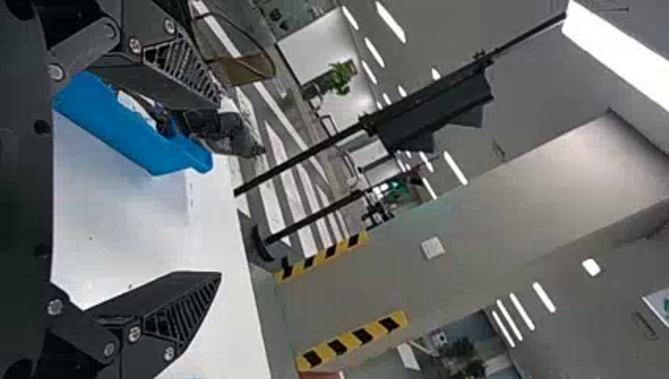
<question>Who's farther from the camera here, the spot at (362, 346) or the spot at (74, 87)? Use a full sentence.</question>
<answer>Looking at the spot at (362, 346) and the spot at (74, 87), the one further back is the spot at (362, 346).</answer>
<question>Is it the case that the spot at (387, 146) is closer to the camera than the spot at (573, 330)? Answer yes or no.</question>
<answer>yes</answer>
<question>What's the camera's distance to the spot at (392, 232) (cm)? Use a full sentence.</question>
<answer>By my estimate, the spot at (392, 232) is 249 cm from the camera.</answer>
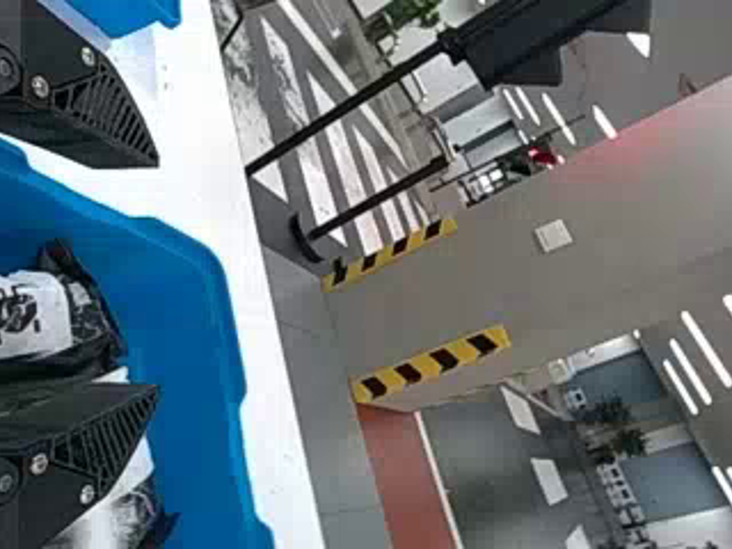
<question>Who's farther from the camera here, the spot at (245, 232) or the spot at (726, 113)? Use a full sentence.</question>
<answer>Looking at the spot at (245, 232) and the spot at (726, 113), the one further back is the spot at (726, 113).</answer>
<question>Is it the case that the spot at (200, 412) is closer to the camera than the spot at (454, 236)? Answer yes or no.</question>
<answer>yes</answer>
<question>What's the camera's distance to the spot at (268, 444) (cm)? Use a full sentence.</question>
<answer>By my estimate, the spot at (268, 444) is 46 cm from the camera.</answer>
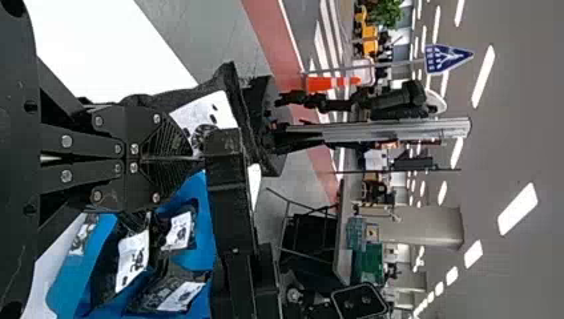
<question>Who's farther from the camera here, the spot at (37, 301) or the spot at (520, 63)? Use a full sentence.</question>
<answer>Looking at the spot at (37, 301) and the spot at (520, 63), the one further back is the spot at (520, 63).</answer>
<question>Is it the case that the spot at (172, 61) is closer to the camera than the spot at (181, 29)? Answer yes or no.</question>
<answer>yes</answer>
<question>What's the camera's distance to the spot at (234, 59) (cm)? Use a full sentence.</question>
<answer>By my estimate, the spot at (234, 59) is 221 cm from the camera.</answer>
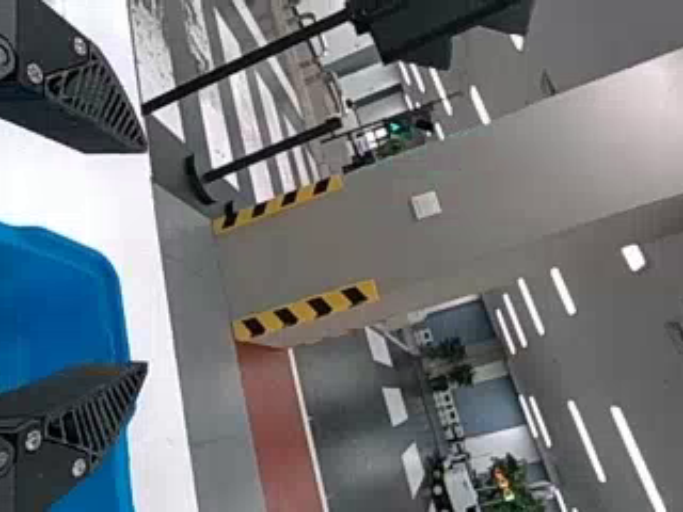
<question>Who's farther from the camera here, the spot at (502, 491) or the spot at (491, 434)? Use a full sentence.</question>
<answer>Looking at the spot at (502, 491) and the spot at (491, 434), the one further back is the spot at (491, 434).</answer>
<question>Is it the case that the spot at (252, 246) is closer to the camera than the spot at (325, 425)? Answer yes or no.</question>
<answer>yes</answer>
<question>What's the camera's distance to the spot at (378, 261) (cm)? Use a full sentence.</question>
<answer>By my estimate, the spot at (378, 261) is 236 cm from the camera.</answer>
